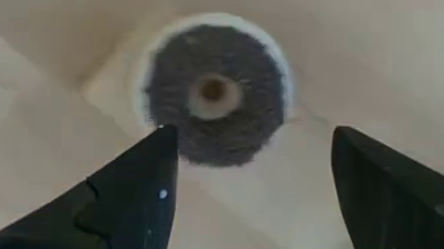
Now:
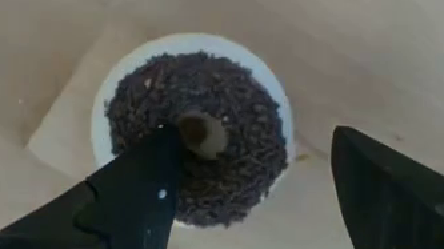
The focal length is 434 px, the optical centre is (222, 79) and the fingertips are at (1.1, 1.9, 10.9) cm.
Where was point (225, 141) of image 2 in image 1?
[239, 98]
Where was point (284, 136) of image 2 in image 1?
[284, 99]
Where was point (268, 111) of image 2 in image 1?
[274, 78]
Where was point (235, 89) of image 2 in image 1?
[250, 59]
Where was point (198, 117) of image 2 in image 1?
[218, 80]
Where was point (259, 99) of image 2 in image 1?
[268, 68]
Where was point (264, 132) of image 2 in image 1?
[269, 95]
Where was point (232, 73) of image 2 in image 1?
[250, 47]
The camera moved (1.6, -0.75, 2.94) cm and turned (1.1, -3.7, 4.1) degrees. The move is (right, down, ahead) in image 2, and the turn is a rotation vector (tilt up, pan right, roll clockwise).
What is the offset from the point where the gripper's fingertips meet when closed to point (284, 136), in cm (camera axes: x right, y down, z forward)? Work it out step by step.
Same point in image 1: (284, 99)
Lens distortion: small
Without the rotation = (284, 99) rotated by (-1.1, 3.7, -4.1) degrees = (315, 102)
Parallax in y = 102 − 136 = -34 px
Pixels from centre = 102 − 79 = 23 px
Depth = (focal length × move down − pixels from centre × move ahead) ÷ parallax = (434 × (-0.75) − 23 × 2.94) ÷ (-34) = (-325.5 − 67.62) ÷ (-34) = -393.12 ÷ (-34) = 11.6 cm
Right of the camera = (x − centre x) × depth ÷ focal length = (284 − 222) × 11.6 ÷ 434 = 1.7 cm
Down from the camera = (y − centre y) × depth ÷ focal length = (136 − 79) × 11.6 ÷ 434 = 1.5 cm
Offset = (right, down, depth) − fingertips = (1.7, 1.5, 11.6) − (1.1, 1.9, 10.9) = (0.6, -0.4, 0.7) cm
Between the fingers? maybe
